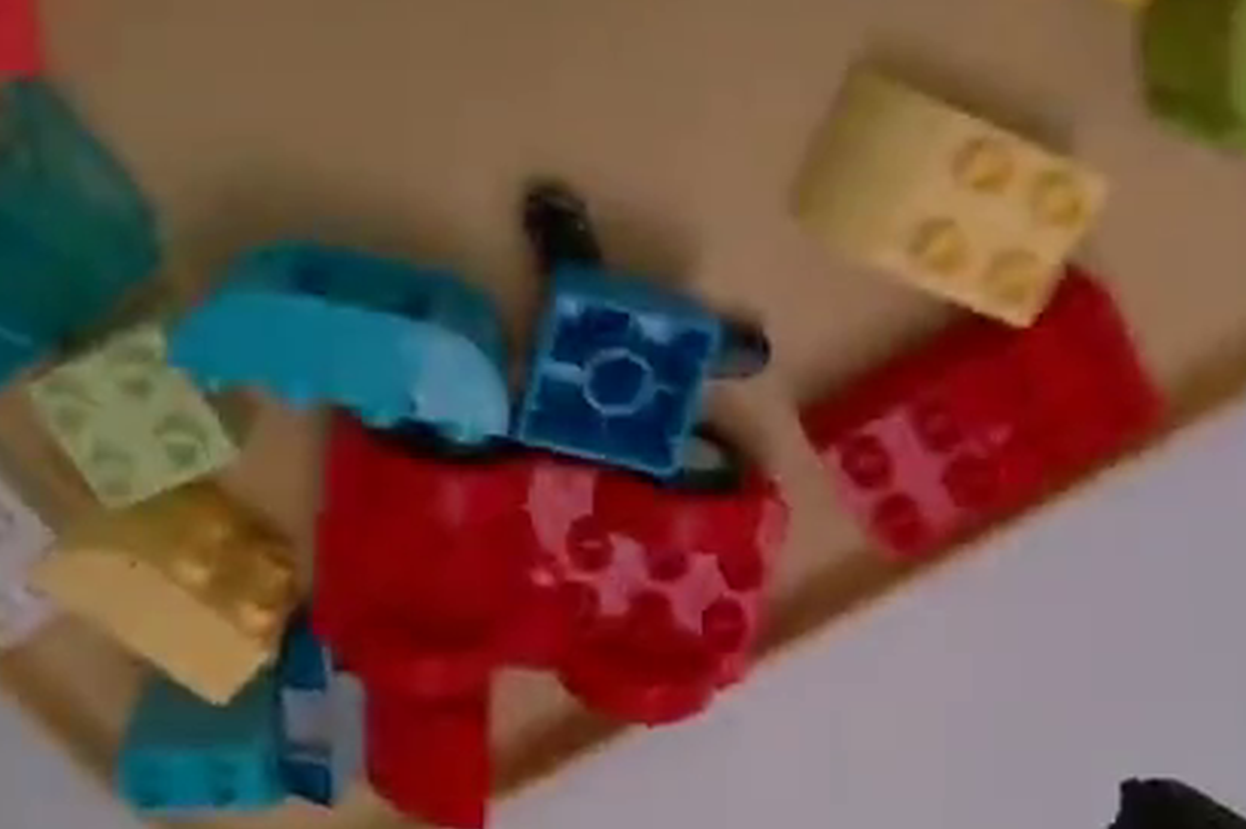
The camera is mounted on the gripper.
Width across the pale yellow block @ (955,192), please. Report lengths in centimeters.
3.3cm
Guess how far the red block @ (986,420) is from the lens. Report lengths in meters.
0.235m
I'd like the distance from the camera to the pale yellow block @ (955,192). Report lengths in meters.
0.220m
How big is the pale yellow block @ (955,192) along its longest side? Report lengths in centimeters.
5.3cm
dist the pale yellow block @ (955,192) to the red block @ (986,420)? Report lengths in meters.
0.047m
